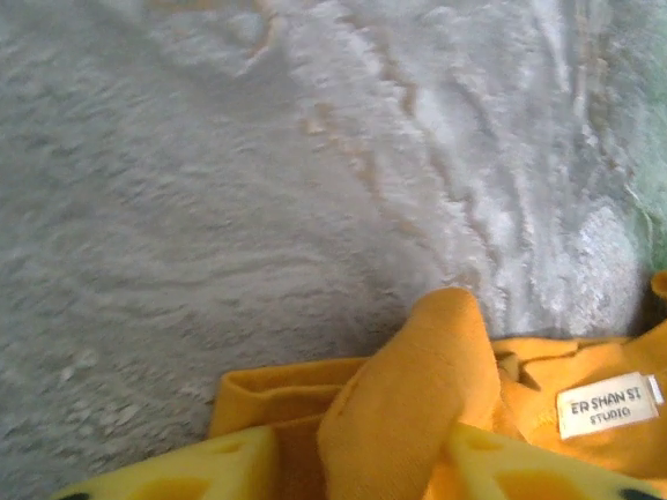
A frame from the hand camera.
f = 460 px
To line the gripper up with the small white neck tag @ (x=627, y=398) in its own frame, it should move 10.0 cm right and 3.7 cm down.
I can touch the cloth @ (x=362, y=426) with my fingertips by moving 0.2 cm right, 1.2 cm up and 0.6 cm back.
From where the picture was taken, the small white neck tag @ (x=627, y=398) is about 16.1 cm away.
